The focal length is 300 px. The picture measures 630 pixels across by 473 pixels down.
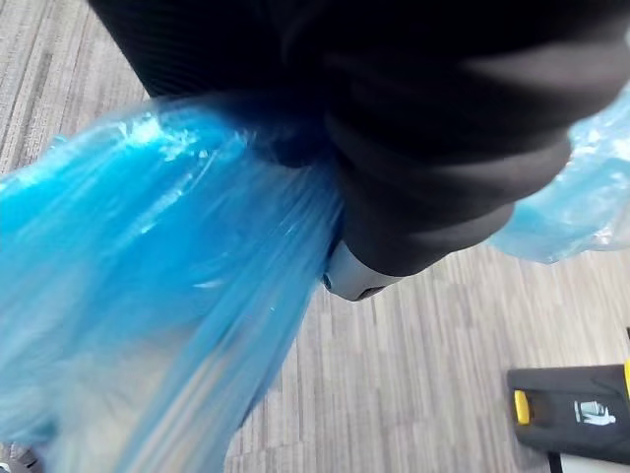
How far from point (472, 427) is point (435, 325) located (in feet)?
1.259

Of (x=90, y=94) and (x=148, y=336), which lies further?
(x=90, y=94)

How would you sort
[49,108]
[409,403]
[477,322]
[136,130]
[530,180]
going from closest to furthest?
[530,180], [136,130], [49,108], [409,403], [477,322]

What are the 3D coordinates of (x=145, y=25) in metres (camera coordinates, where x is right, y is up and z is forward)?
(-0.042, 0.052, 0.070)

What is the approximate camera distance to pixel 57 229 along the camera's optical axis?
0.087m

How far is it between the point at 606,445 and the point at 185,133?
5.124ft

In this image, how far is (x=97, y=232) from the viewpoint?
0.089 m

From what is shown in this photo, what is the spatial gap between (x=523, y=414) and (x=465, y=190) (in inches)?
63.92

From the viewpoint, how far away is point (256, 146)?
82 mm

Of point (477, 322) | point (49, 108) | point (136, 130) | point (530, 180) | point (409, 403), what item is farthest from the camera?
point (477, 322)

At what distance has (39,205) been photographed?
0.276 ft

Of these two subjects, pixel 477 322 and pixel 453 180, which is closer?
pixel 453 180

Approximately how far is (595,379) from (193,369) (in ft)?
4.957

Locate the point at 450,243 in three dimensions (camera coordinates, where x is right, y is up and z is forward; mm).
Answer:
(28, 0, 66)

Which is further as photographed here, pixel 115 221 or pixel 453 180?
pixel 115 221

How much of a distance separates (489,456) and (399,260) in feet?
4.687

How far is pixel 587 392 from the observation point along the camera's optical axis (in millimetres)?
1103

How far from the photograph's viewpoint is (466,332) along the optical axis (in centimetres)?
124.4

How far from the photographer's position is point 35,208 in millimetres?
84

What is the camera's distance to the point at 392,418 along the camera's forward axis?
0.861m

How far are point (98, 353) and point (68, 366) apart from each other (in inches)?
0.52

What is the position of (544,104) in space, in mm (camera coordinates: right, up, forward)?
(30, 19, 41)

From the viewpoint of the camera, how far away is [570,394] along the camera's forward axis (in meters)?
1.147
